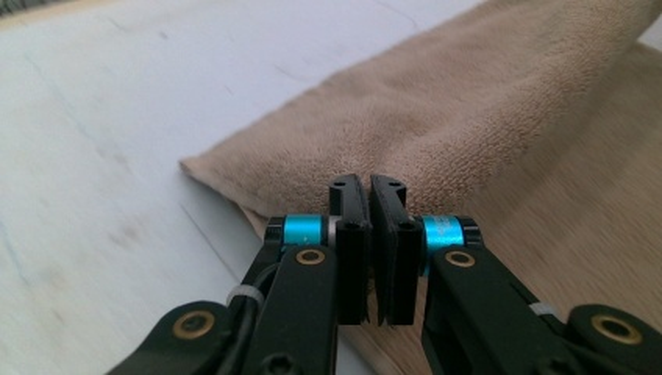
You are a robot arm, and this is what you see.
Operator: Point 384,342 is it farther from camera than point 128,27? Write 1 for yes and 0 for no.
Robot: 0
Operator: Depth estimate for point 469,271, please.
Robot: 67 mm
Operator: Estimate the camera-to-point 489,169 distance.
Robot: 145 mm
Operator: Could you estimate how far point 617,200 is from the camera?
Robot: 186 mm
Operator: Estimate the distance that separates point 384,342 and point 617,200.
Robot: 159 mm
